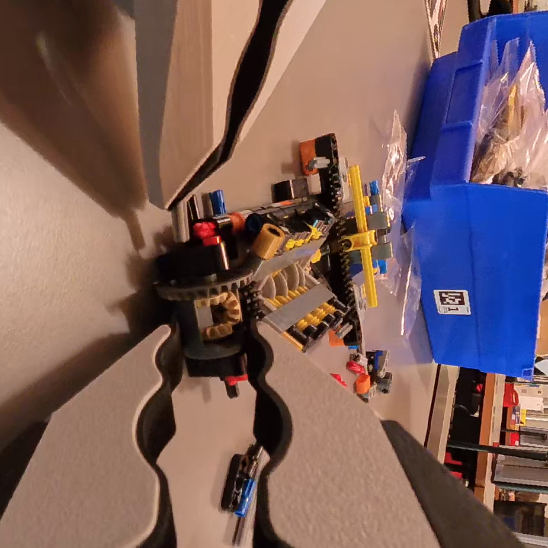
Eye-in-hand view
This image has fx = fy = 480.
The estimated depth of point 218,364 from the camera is 14.5cm.
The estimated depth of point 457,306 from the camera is 50.4cm.
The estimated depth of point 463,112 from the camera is 44.2cm.
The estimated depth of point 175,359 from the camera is 11.8cm.
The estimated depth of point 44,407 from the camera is 10.7cm.
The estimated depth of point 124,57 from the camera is 14.4cm.
